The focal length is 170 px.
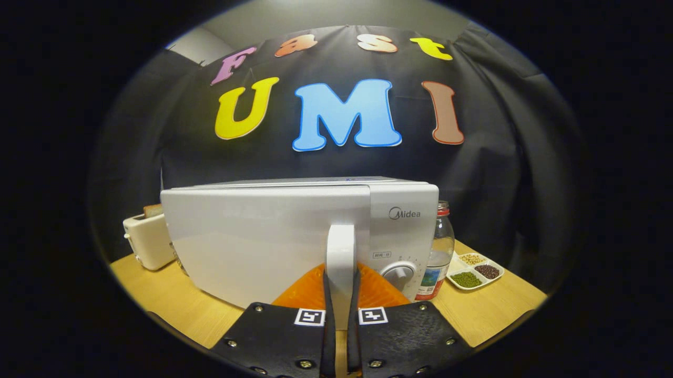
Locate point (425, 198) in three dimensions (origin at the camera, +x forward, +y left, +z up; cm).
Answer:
(14.6, -7.7, -0.2)

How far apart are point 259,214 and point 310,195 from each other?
5.1 centimetres

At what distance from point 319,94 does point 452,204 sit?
0.618 metres

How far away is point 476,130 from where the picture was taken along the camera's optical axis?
1.466 feet

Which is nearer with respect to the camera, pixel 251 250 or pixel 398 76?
pixel 251 250

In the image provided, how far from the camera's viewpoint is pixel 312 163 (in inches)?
20.43

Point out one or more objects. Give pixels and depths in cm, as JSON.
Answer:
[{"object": "closed door", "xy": [252, 247], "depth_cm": 14.4}, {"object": "microwave", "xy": [273, 241], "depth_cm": 14.3}]

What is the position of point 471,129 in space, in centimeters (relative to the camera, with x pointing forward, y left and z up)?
(45.2, -48.1, 27.9)

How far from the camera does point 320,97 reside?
19.13 inches

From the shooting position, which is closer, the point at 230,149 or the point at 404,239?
the point at 404,239

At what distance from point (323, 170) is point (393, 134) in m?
0.250

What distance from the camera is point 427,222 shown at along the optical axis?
150mm

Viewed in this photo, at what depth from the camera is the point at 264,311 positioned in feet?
0.210

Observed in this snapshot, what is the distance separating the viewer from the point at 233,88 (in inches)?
20.29

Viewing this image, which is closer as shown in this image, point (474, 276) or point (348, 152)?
point (474, 276)

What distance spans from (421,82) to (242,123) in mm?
697

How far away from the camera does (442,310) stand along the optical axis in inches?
7.57

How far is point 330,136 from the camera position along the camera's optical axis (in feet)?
1.642
